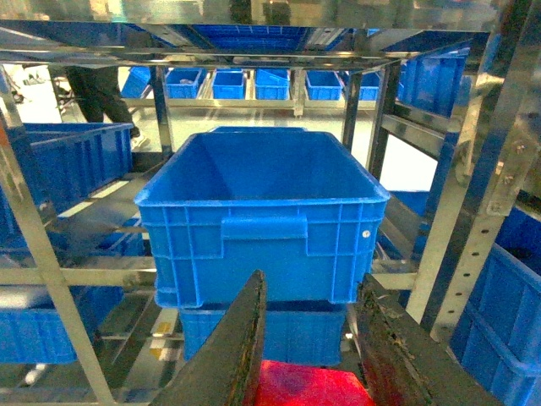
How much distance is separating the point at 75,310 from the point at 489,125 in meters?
0.763

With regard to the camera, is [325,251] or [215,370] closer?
[215,370]

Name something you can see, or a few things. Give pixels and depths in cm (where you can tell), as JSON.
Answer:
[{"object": "shelf", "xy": [460, 227]}, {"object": "dark blue crate", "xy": [263, 220], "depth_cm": 41.1}, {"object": "red block", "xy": [304, 384], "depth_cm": 8.4}]

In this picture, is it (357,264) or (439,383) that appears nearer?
(439,383)

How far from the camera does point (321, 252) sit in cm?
44.7

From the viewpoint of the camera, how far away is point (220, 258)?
439 mm

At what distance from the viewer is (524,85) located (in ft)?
1.515

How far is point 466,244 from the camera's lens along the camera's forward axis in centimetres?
60.2

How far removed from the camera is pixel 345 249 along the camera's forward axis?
0.447 m

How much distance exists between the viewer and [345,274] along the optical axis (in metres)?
0.464

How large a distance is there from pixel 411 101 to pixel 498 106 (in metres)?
0.634

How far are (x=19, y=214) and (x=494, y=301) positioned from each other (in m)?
0.867

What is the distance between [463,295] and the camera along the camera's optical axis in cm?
66.7

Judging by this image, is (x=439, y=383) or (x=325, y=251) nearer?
(x=439, y=383)

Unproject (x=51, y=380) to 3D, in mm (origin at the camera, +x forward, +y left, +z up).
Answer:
(887, 581, -440)

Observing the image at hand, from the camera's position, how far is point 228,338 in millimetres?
71

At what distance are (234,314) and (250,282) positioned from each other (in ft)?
0.038

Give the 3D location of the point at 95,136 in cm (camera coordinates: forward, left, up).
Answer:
(96.0, 51.0, 21.2)
